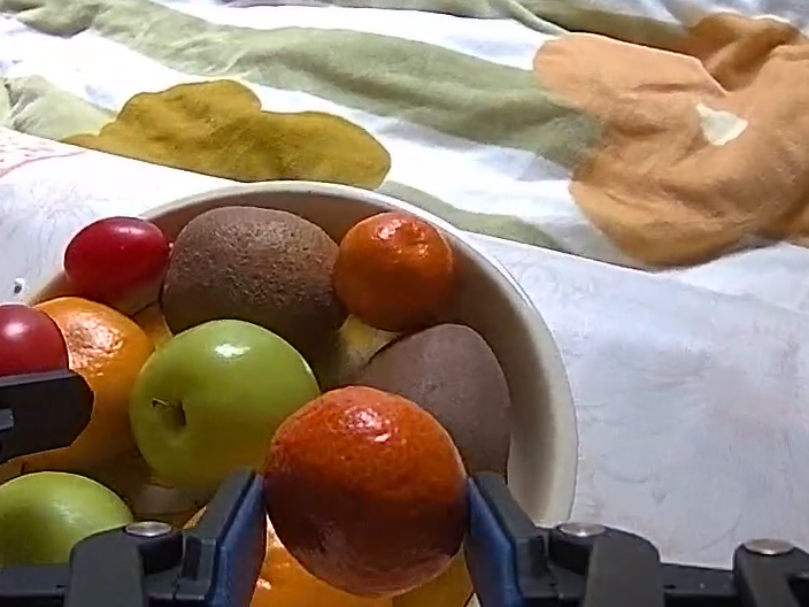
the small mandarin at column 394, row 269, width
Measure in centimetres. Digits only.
3.8
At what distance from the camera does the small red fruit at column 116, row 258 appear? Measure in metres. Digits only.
0.277
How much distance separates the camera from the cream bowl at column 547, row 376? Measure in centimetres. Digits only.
24.1
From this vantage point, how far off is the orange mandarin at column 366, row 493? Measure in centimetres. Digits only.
13.1
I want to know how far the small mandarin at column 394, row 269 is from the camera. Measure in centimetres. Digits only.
25.9
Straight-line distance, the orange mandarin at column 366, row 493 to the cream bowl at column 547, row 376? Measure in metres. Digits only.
0.123
